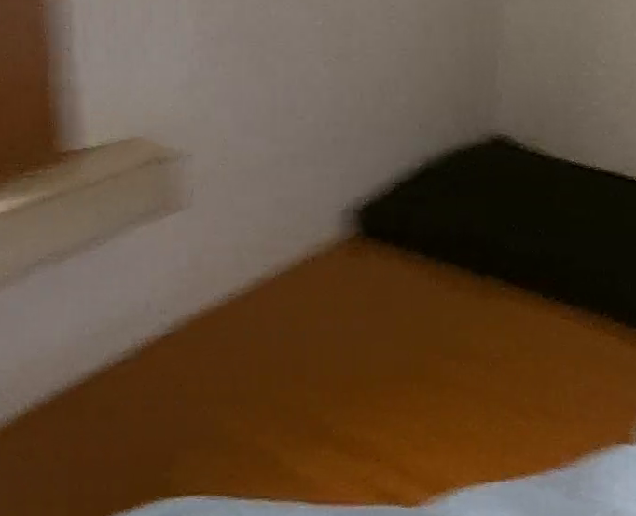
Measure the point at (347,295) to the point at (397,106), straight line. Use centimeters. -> 18.8
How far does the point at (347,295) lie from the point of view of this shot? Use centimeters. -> 43.6
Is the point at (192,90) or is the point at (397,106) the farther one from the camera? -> point at (397,106)
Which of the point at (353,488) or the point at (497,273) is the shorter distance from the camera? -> point at (353,488)
